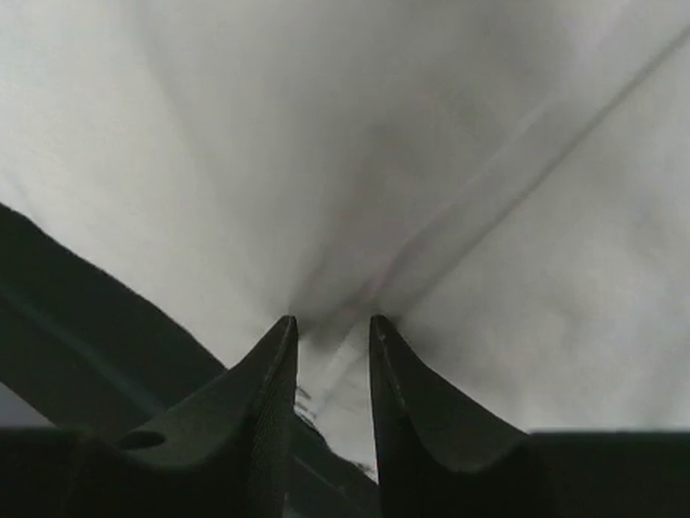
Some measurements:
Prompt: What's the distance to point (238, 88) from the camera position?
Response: Point (238, 88) sits about 12.9 centimeters away.

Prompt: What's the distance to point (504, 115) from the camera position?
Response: Point (504, 115) sits about 11.2 centimeters away.

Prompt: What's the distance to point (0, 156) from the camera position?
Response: Point (0, 156) sits about 16.4 centimeters away.

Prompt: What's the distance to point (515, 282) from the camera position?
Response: Point (515, 282) sits about 13.3 centimeters away.

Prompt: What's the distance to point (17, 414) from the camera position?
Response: Point (17, 414) sits about 27.1 centimeters away.

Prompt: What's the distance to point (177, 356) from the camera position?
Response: Point (177, 356) sits about 19.6 centimeters away.

